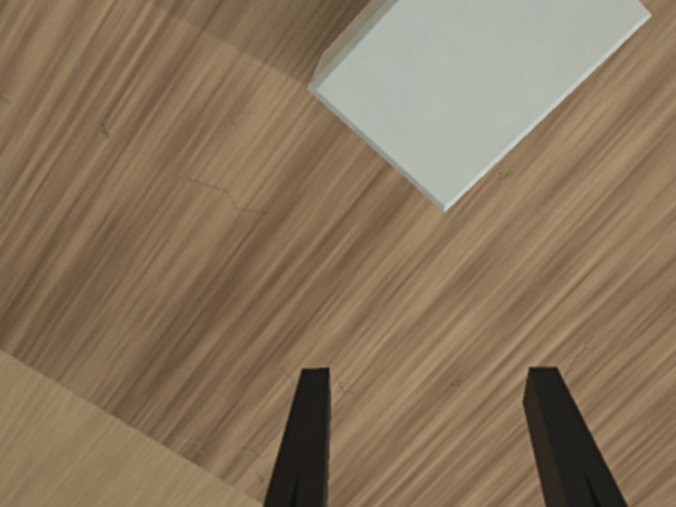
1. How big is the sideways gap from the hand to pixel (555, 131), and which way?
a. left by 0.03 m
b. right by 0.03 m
b
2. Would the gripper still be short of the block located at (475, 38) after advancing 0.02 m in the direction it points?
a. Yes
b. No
a
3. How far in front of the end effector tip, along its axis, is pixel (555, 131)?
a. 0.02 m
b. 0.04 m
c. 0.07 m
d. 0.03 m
c
